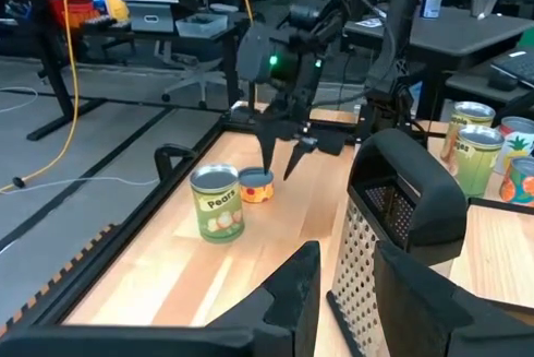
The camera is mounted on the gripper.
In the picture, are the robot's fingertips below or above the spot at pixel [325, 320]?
Above
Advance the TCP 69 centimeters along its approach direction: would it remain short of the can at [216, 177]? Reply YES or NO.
NO
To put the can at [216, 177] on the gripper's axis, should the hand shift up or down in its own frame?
Down
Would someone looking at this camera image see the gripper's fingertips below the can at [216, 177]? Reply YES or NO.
YES
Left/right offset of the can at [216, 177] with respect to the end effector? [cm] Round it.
Left 15 centimeters
